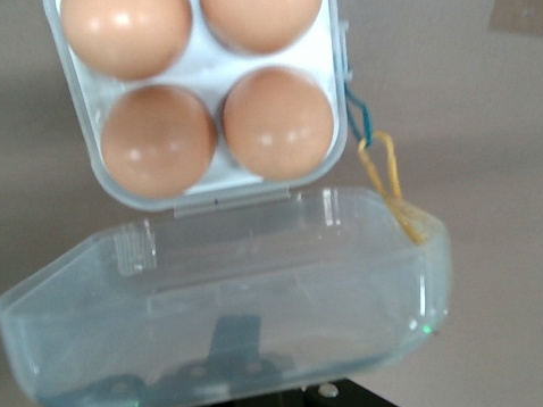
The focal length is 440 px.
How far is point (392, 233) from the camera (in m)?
0.19
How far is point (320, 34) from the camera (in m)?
0.16
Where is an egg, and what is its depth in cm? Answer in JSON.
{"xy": [125, 13], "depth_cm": 13.5}
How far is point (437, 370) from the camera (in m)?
0.28
